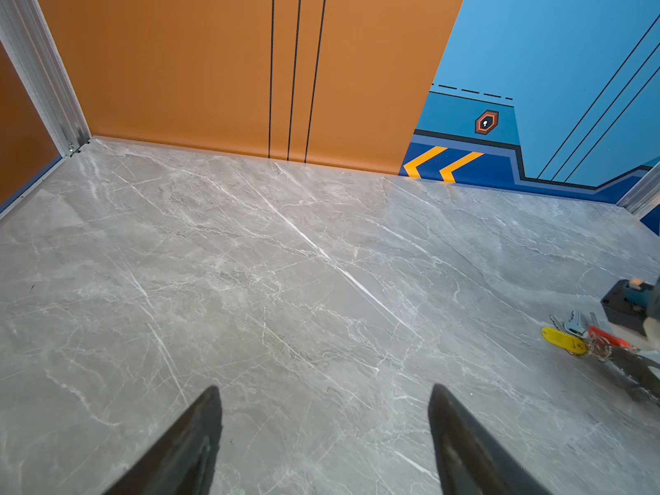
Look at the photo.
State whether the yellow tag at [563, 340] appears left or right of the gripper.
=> right
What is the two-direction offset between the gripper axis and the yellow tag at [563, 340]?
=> 30.4 centimeters to the right, 17.4 centimeters down
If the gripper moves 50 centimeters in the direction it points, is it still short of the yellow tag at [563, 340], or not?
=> no
